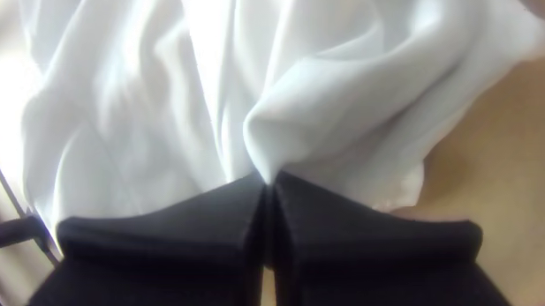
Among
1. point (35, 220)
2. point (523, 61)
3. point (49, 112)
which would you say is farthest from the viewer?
point (35, 220)

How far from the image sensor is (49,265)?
0.290m

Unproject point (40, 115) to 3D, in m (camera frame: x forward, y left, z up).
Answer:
(0.195, 0.191, 0.021)

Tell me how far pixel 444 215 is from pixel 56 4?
0.383m

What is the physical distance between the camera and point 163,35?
19.5 centimetres

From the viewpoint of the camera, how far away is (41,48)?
0.219m

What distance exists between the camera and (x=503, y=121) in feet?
0.519

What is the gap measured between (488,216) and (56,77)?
1.140ft

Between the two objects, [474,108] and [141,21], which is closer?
[474,108]

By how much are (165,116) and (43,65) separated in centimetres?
15.5

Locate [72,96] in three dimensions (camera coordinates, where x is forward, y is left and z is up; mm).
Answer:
(202, 160, 38)

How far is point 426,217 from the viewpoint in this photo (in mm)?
179

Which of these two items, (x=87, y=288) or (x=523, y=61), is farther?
(x=523, y=61)

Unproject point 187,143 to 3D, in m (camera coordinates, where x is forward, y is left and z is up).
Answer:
(0.201, 0.057, 0.006)

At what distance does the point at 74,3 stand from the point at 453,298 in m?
0.336

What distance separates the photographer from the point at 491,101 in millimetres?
159

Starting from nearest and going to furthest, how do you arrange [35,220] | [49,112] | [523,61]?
[523,61]
[49,112]
[35,220]

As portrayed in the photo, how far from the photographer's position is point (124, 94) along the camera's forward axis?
0.660 feet

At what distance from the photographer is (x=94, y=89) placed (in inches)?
8.09

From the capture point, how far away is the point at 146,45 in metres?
0.197

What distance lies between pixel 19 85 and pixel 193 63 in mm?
268

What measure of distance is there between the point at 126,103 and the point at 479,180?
0.251 m
